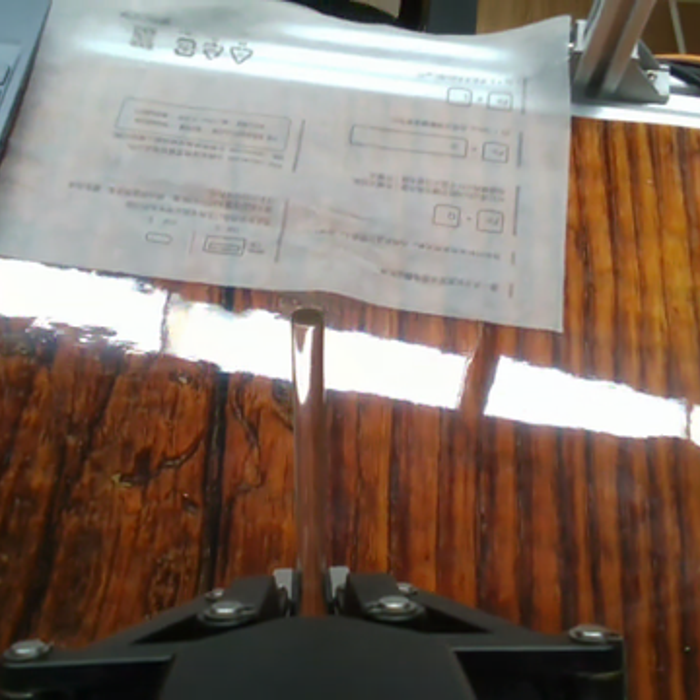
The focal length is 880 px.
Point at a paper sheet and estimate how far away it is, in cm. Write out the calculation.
Pixel: (267, 146)
Edges: (11, 141), (566, 174)
Span in pixels = √((566 − 11)² + (174 − 141)²) = 556 px
Actual span ≈ 34.4 cm
Distance from the camera = focal length × actual span / span in pixels = 880 × 34.4 / 556 = 54.4 cm
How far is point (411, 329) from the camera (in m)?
0.491
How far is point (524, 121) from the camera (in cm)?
56.2
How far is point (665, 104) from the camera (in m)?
0.572
